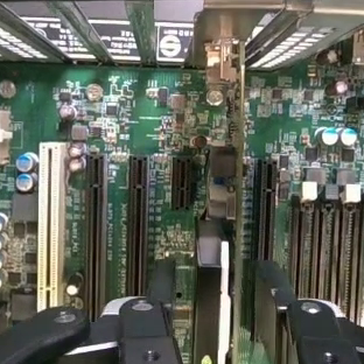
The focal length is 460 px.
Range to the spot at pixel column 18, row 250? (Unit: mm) 224
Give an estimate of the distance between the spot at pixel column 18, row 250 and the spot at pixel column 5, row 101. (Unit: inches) 2.8
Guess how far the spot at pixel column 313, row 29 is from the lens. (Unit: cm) 12.9
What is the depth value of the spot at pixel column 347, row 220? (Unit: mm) 227
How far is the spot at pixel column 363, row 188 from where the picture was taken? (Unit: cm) 22.9
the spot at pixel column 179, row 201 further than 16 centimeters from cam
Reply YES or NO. YES.
